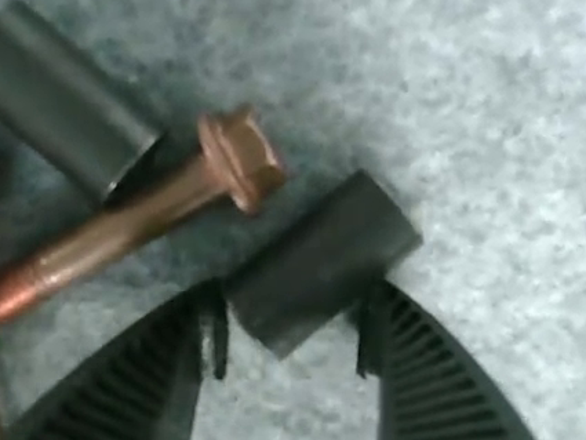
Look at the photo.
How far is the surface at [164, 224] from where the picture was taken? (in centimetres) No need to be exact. Approx. 11 centimetres.
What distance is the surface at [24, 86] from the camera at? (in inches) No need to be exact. Approx. 4 inches.
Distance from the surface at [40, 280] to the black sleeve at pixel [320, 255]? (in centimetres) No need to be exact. Approx. 5 centimetres.
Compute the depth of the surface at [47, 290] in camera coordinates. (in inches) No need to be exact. Approx. 4 inches.
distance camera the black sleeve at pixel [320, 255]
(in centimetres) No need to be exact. Approx. 11 centimetres.
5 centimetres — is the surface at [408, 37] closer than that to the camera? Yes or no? No.
